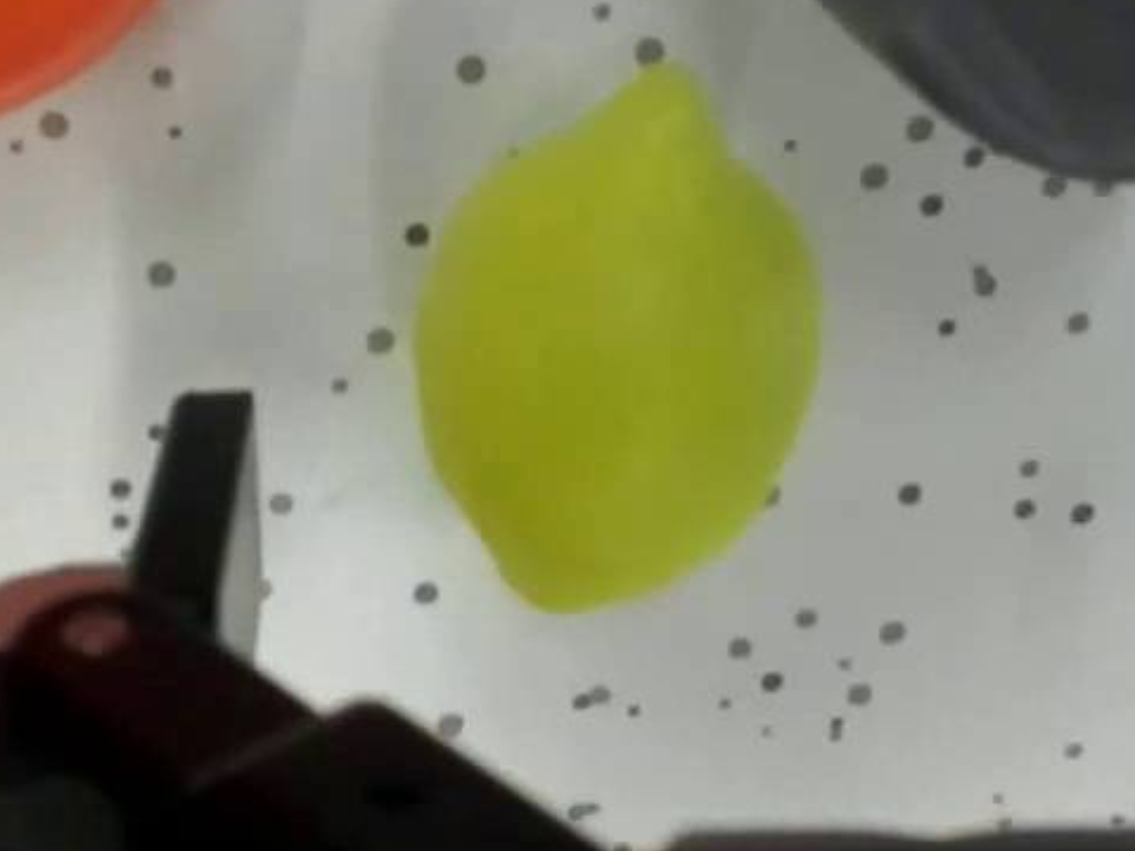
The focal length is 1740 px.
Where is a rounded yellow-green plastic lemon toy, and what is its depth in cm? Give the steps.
Pixel: (617, 333)
Opposite edges: (499, 168), (737, 532)
Size in the image = √((737 - 499)² + (532 - 168)²) = 435 px
Real size ≈ 4.8 cm
Distance = focal length · real size / size in the image = 1740 · 4.8 / 435 = 19.2 cm
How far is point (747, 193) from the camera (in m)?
0.182
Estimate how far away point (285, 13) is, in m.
0.178
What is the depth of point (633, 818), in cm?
22.2
